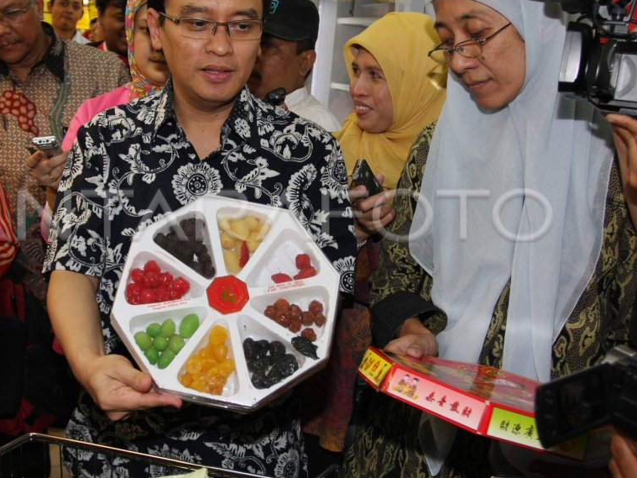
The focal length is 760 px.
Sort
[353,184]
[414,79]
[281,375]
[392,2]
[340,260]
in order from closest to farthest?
[281,375] → [340,260] → [353,184] → [414,79] → [392,2]

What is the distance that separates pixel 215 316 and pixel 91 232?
13.3 inches

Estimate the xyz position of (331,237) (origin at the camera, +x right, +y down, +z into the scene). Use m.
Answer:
(0.03, 0.00, 1.59)

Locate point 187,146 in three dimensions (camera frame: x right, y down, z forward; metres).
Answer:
(-0.28, -0.20, 1.57)

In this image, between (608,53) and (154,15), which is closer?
(608,53)

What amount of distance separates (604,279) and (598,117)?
0.35 m

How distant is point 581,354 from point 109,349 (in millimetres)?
967

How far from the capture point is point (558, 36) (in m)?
1.71

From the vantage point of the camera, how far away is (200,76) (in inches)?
60.5

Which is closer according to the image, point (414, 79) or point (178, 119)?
point (178, 119)

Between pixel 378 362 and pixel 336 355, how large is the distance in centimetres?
123

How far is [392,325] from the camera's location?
1707 mm

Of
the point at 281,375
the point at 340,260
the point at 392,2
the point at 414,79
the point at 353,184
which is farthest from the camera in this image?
the point at 392,2

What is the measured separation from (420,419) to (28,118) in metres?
1.85

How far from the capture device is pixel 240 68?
1550mm

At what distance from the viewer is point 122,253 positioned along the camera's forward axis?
152 centimetres

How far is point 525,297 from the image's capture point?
1.63 meters

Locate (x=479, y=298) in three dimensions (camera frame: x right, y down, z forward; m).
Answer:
(0.36, 0.13, 1.74)

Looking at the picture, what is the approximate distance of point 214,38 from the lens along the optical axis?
1.52 metres

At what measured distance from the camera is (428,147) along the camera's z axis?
188 cm

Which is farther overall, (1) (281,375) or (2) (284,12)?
(2) (284,12)

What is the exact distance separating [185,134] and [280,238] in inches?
14.0

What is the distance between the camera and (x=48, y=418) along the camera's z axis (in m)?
2.46
